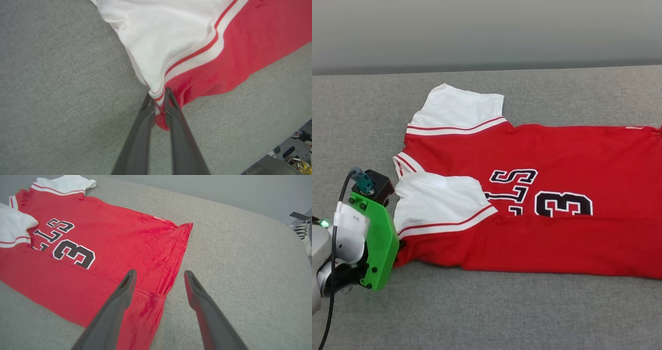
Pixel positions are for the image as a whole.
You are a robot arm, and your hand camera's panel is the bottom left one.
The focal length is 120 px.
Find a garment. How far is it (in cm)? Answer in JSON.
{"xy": [121, 242], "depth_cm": 23.6}
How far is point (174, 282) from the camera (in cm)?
21.0
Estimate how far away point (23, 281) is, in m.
0.200
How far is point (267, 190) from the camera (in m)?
0.396
